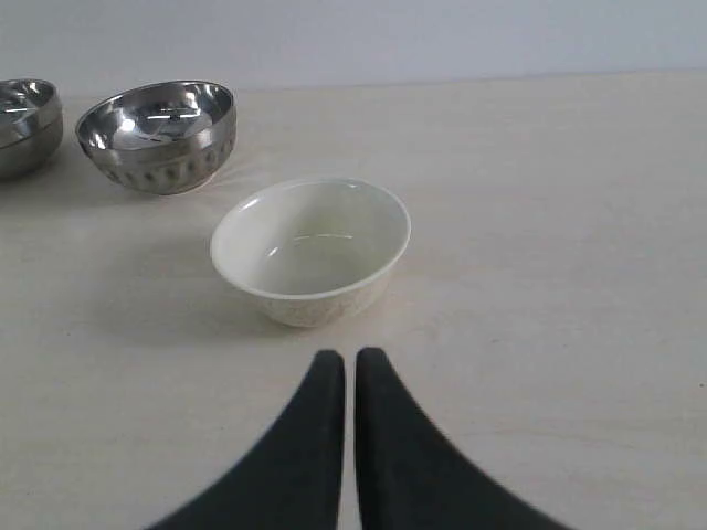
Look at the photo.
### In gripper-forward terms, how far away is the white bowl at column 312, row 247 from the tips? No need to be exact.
28 cm

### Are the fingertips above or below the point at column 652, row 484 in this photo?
above

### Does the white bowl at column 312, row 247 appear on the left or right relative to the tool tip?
left

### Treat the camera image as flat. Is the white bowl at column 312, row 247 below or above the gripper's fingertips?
above

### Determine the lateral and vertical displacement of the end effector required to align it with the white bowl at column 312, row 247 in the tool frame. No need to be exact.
3 cm to the left; 8 cm down

